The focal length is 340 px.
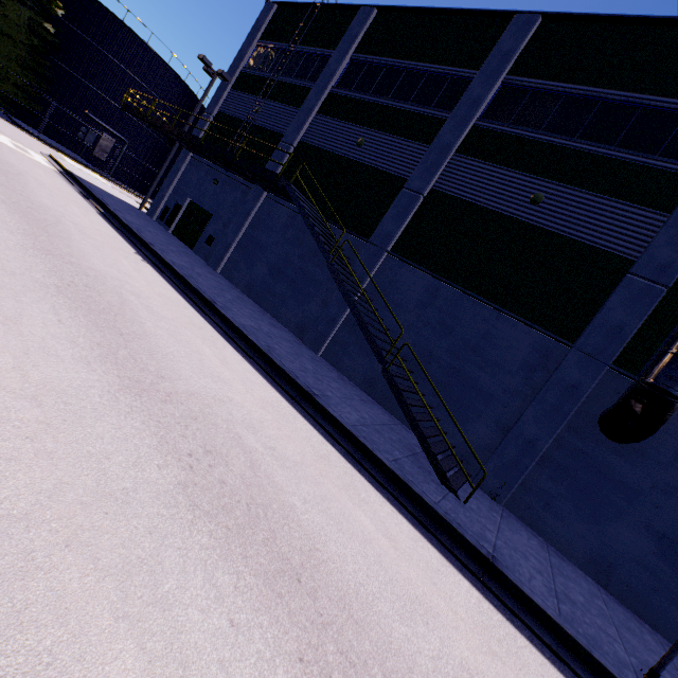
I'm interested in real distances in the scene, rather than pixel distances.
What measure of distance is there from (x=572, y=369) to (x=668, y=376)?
2127 millimetres

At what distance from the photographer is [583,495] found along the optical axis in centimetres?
910

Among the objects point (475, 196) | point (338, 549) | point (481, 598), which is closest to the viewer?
point (338, 549)

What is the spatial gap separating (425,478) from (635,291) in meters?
7.73

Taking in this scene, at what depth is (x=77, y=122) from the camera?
31.1m

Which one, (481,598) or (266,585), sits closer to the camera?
(266,585)

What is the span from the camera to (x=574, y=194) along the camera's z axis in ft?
35.1

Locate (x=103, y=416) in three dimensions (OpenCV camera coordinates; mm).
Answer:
(-2772, 916, 3986)

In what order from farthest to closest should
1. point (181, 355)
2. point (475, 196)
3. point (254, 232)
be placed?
point (254, 232), point (475, 196), point (181, 355)

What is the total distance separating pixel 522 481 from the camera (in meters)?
9.79

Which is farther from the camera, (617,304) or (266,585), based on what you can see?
(617,304)

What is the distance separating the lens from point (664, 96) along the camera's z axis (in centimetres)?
1010

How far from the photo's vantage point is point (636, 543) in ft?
27.7

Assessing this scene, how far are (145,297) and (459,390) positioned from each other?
9.59 m

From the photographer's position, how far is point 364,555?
4.56 metres

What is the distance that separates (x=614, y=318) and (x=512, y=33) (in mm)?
11329

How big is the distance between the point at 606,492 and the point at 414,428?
17.5 feet

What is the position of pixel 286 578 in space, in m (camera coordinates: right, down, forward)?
(-0.54, 2.46, 3.47)

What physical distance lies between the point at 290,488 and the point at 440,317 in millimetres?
8684

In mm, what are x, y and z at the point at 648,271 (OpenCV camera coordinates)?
(8462, -1837, 9258)

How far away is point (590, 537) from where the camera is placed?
29.0ft

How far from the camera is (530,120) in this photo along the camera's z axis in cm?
1197

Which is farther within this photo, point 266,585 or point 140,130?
point 140,130
